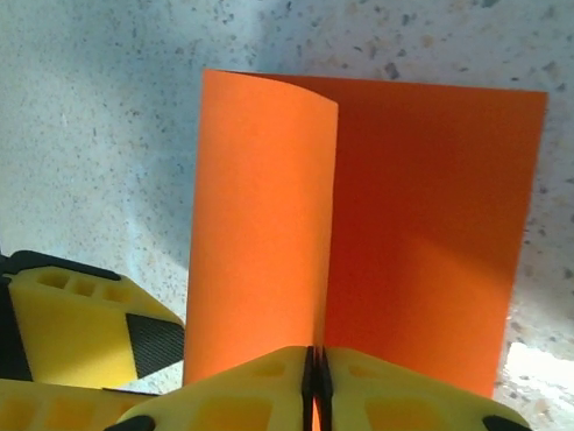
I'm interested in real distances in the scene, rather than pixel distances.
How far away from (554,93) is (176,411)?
89 millimetres

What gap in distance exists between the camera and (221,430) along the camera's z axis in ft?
0.237

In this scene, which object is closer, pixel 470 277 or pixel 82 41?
pixel 470 277

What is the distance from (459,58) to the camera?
0.101m

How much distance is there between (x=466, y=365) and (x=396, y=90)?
0.232 feet

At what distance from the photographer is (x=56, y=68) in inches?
12.53

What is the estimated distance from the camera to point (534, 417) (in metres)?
0.103

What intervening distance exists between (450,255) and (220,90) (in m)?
0.087

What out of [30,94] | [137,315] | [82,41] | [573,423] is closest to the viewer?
[573,423]

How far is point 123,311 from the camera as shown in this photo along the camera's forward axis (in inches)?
6.59

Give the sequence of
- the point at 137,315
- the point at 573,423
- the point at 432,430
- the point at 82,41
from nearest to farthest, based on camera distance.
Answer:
1. the point at 432,430
2. the point at 573,423
3. the point at 137,315
4. the point at 82,41

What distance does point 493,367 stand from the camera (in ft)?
0.356

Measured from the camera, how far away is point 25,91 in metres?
0.394

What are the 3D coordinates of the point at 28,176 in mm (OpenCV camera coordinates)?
(-242, -37, 436)

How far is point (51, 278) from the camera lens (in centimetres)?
17.2

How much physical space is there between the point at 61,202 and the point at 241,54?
0.872 ft

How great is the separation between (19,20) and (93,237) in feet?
0.650

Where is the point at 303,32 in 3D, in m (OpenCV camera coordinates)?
(0.005, -0.056, 0.136)

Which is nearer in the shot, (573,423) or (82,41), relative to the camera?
(573,423)

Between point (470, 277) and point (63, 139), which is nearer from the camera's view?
point (470, 277)

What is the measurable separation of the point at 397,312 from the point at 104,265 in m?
0.247

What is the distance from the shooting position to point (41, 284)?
6.48 inches

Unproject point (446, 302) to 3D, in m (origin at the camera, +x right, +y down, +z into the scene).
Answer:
(0.039, 0.021, 0.111)
